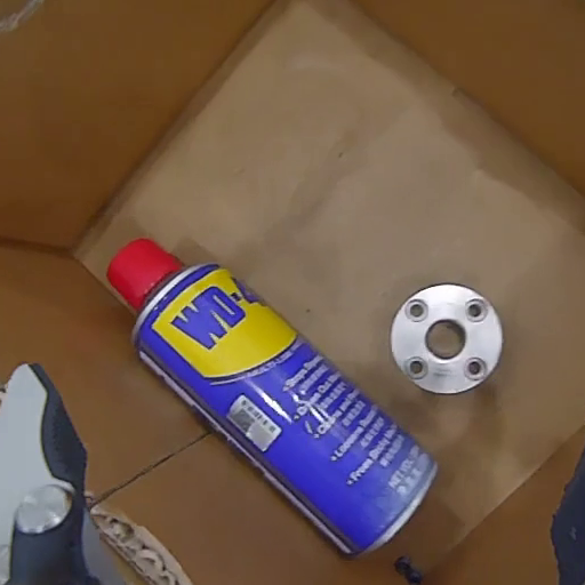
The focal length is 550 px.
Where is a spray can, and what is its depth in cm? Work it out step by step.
Location: (280, 397)
Endpoints: (120, 251), (406, 523)
Span in pixels = √((406 - 120)² + (523 - 251)²) = 395 px
True span ≈ 20.0 cm
Distance = focal length × true span / span in pixels = 550 × 20.0 / 395 = 27.8 cm
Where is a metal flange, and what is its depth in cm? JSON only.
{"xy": [443, 338], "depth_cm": 29.2}
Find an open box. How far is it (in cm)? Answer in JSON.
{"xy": [2, 133], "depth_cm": 23.7}
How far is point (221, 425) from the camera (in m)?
0.27
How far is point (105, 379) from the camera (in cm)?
24.8
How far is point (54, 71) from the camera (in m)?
0.24
